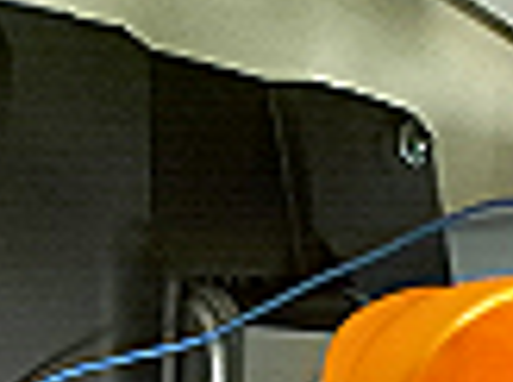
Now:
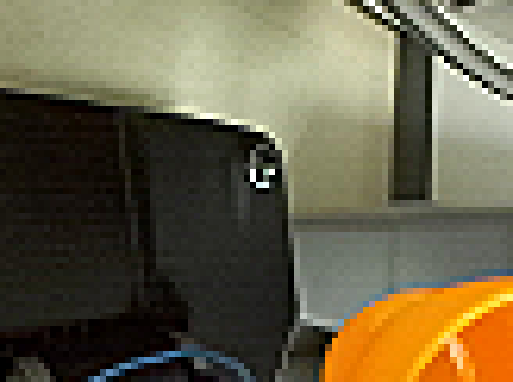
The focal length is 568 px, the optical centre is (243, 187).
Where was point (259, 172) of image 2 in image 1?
[409, 147]
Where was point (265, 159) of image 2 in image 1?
[417, 134]
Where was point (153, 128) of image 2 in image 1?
[306, 97]
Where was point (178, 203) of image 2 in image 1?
[333, 171]
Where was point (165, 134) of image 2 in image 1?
[319, 103]
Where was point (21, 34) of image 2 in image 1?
[169, 33]
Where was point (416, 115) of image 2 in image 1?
out of view
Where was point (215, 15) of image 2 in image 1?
[345, 24]
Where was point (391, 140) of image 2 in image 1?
out of view
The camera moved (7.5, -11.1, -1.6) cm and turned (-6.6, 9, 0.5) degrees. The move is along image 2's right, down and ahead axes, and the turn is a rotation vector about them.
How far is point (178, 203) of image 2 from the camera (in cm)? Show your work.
Same point in image 1: (333, 171)
Lens distortion: small
With the camera's turn undone = (333, 171) rotated by (6.6, -9, -0.5) degrees = (243, 105)
Shift in y = 105 - 203 = -98 px
Pixels from centre = 105 - 187 = -82 px
Depth = (focal length · move down - pixels from centre · move ahead) / shift = (568 · (-11.1) - (-82) · (-1.6)) / (-98) = (-6304.8 - 131.2) / (-98) = -6436 / (-98) = 65.7 cm
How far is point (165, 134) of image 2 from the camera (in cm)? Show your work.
Same point in image 1: (319, 103)
Lens distortion: small
With the camera's turn undone = (319, 103) rotated by (6.6, -9, -0.5) degrees = (229, 35)
Shift in y = 35 - 134 = -99 px
Pixels from centre = 35 - 187 = -152 px
Depth = (focal length · move down - pixels from centre · move ahead) / shift = (568 · (-11.1) - (-152) · (-1.6)) / (-99) = (-6304.8 - 243.2) / (-99) = -6548 / (-99) = 66.1 cm
